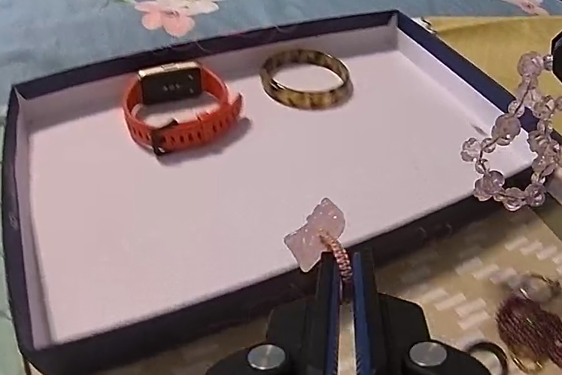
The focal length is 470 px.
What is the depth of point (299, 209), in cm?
23.5
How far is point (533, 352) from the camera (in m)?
0.18
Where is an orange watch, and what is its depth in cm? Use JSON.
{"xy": [185, 80], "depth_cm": 28.1}
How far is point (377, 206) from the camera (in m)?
0.24
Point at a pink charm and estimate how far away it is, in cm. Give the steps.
Pixel: (306, 243)
Edge pixels: (294, 256), (340, 210)
Size in the image = √((340 - 294)² + (256 - 210)²) = 65 px
Actual size ≈ 2.1 cm
Distance = focal length × actual size / size in the image = 470 × 2.1 / 65 = 15.2 cm
